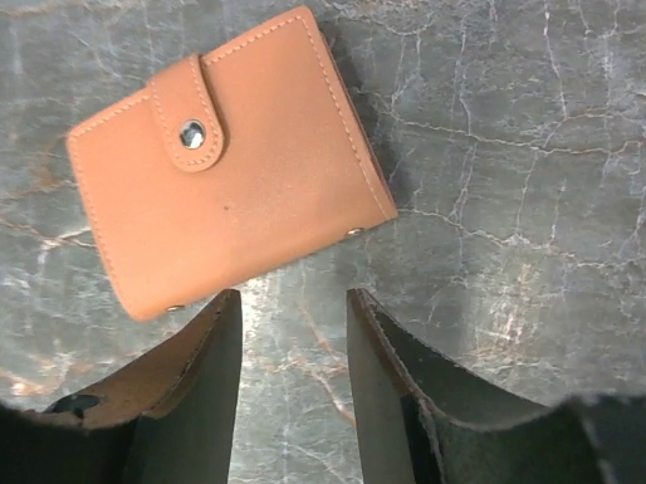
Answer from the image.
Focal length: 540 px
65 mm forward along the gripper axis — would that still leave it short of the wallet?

nope

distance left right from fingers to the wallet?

23 mm left

